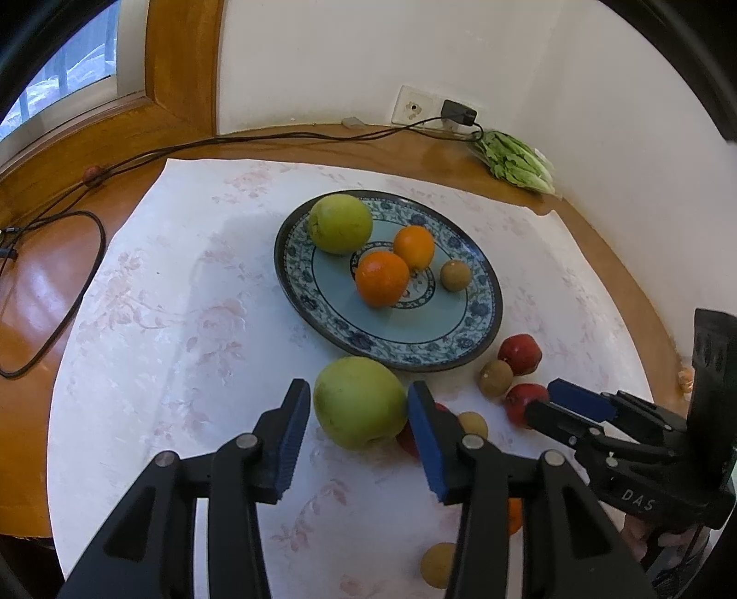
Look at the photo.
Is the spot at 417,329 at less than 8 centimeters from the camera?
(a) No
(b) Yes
(a)
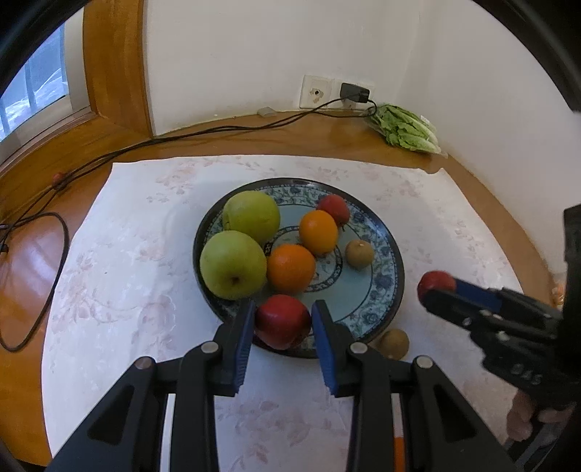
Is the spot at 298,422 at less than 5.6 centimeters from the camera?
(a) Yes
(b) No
(b)
